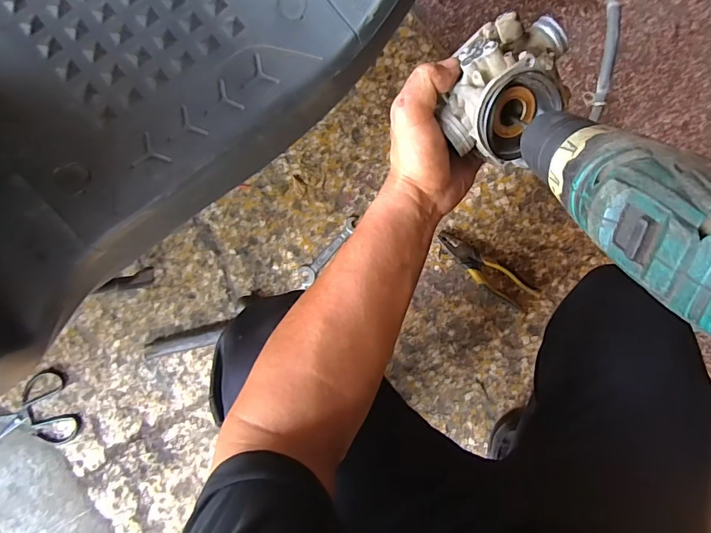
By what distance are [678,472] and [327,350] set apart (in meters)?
0.35

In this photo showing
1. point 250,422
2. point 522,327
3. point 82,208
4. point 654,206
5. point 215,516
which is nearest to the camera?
point 654,206

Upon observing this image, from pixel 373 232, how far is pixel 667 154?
193 mm

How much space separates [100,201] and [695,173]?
0.45 meters

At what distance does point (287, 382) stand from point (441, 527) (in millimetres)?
207

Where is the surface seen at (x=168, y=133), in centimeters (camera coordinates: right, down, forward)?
(-17.3, -12.5, 42.6)

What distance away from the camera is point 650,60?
674 millimetres

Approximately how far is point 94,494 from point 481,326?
71.0cm

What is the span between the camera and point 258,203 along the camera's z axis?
30.14 inches

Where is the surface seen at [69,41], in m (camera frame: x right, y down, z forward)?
(-0.265, -0.211, 0.434)

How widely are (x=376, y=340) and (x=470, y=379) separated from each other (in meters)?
0.46

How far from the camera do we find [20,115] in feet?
1.38

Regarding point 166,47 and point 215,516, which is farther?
point 166,47

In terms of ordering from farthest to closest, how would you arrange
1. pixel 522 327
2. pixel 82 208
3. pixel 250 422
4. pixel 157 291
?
1. pixel 157 291
2. pixel 522 327
3. pixel 82 208
4. pixel 250 422

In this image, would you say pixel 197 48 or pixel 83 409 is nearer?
pixel 197 48

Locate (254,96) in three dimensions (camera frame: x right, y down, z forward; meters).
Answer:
(-0.095, -0.166, 0.430)

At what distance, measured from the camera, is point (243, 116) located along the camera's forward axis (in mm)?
431

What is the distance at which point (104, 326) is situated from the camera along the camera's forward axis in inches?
30.75

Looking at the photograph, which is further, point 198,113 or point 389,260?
point 198,113

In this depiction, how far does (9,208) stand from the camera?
16.01 inches

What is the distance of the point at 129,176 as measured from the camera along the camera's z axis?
1.382 feet

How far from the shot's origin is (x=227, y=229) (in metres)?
0.77

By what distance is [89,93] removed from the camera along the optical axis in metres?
0.43
